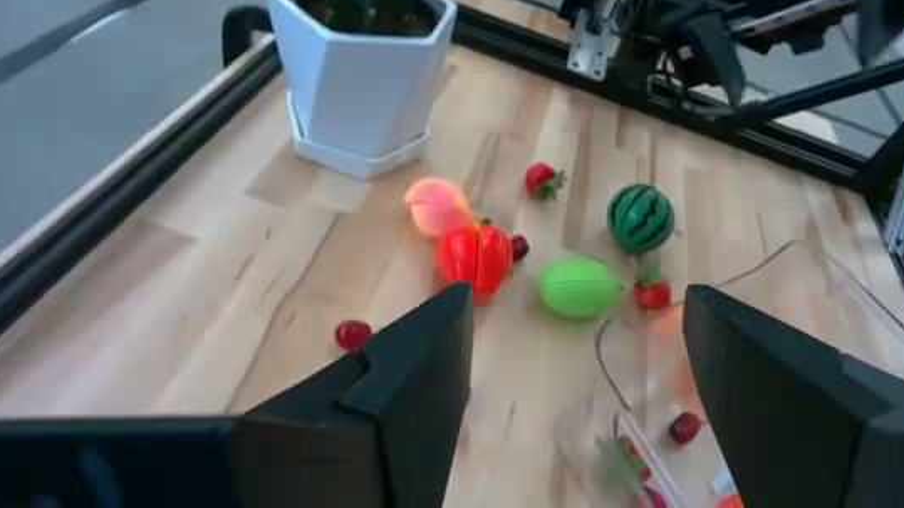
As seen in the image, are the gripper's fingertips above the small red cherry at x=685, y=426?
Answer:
yes
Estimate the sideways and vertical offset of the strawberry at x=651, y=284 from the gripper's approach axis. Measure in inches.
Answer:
right by 3.7 and down by 6.5
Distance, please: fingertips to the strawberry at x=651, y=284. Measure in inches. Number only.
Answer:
14.9
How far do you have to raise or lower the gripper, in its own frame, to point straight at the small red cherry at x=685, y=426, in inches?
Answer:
down by 8.8
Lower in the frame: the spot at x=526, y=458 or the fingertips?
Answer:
the spot at x=526, y=458
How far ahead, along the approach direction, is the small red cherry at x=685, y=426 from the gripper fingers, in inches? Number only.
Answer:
8.6
